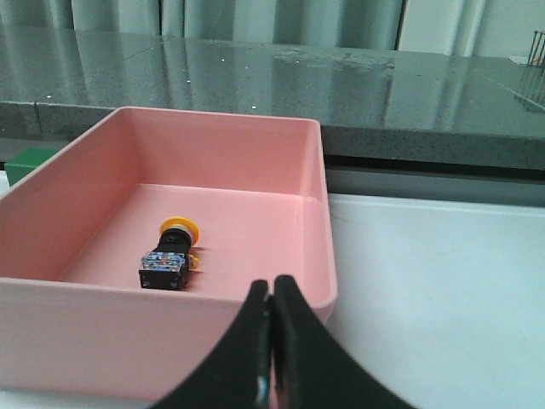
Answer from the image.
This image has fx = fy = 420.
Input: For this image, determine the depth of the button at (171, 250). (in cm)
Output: 37.6cm.
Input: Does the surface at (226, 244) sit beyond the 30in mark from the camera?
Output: Nope.
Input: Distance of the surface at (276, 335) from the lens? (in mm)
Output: 93mm.
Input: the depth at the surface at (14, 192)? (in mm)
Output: 315mm.
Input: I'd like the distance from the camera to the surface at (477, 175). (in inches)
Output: 21.5in.
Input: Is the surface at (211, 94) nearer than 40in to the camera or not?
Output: Yep.
